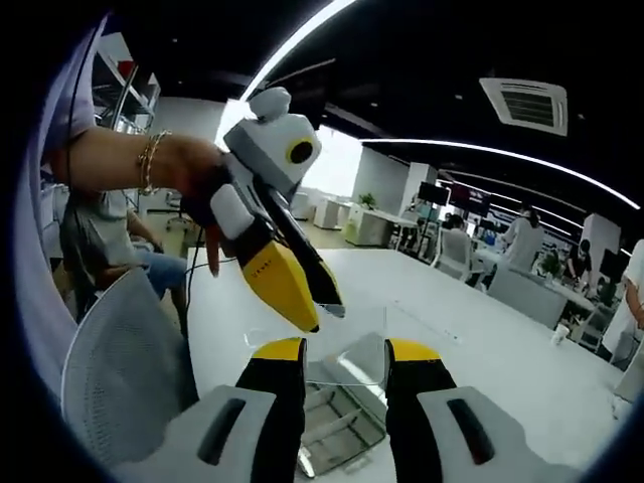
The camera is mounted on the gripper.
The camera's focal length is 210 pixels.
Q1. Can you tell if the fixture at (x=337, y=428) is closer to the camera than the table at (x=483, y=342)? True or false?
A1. true

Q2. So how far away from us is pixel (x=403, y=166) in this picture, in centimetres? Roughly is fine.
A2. Depth: 630 cm.

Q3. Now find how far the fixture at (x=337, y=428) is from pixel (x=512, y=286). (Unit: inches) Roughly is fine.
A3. Estimated: 44 in.

